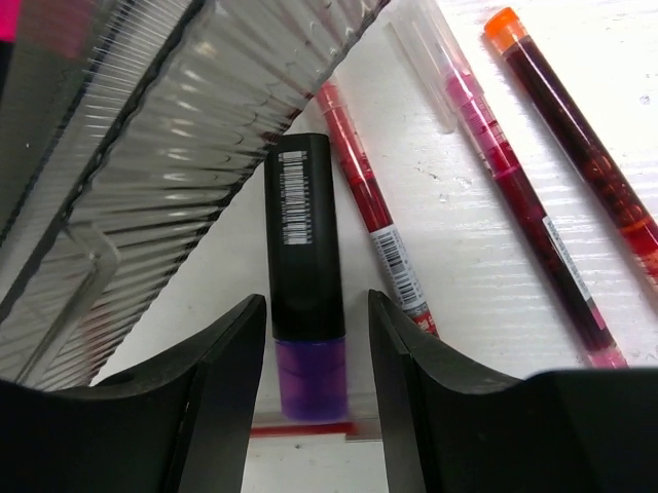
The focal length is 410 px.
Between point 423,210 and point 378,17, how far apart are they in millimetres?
68

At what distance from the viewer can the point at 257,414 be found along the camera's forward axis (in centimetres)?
17.5

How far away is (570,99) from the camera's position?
0.410 ft

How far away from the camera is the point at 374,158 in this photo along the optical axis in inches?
5.81

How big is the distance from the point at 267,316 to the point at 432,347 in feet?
0.29

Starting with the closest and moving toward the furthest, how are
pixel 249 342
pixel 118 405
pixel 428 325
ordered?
pixel 118 405 → pixel 249 342 → pixel 428 325

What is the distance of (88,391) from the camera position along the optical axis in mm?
64

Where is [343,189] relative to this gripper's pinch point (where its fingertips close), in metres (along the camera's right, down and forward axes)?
(0.010, -0.042, 0.003)

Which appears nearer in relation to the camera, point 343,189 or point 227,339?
point 227,339

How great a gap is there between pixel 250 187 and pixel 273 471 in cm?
12.5

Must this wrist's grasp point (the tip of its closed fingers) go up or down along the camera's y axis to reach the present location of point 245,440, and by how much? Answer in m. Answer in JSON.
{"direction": "down", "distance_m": 0.035}

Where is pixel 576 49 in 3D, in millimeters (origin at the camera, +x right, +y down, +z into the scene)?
(78, -63, 127)

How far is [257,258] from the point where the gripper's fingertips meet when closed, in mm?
33

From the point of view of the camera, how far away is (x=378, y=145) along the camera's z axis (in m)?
0.15

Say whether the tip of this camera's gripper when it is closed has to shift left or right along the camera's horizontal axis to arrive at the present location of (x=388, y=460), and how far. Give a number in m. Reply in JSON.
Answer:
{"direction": "right", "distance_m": 0.021}

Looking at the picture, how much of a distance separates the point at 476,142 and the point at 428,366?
8.4 cm

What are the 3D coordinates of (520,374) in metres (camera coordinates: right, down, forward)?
(0.068, 0.045, 0.145)

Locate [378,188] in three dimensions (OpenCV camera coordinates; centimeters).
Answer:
(1.7, -2.2, 14.5)

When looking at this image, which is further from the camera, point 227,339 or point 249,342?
point 249,342

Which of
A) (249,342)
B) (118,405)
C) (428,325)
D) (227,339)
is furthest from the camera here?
(428,325)

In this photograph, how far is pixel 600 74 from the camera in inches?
4.96

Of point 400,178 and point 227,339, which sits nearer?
point 227,339

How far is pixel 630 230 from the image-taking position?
4.86 inches

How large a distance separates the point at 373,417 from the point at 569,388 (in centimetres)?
14.0

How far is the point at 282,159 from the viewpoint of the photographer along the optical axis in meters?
0.14

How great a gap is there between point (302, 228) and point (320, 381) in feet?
0.18

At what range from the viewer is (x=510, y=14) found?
12.5 cm
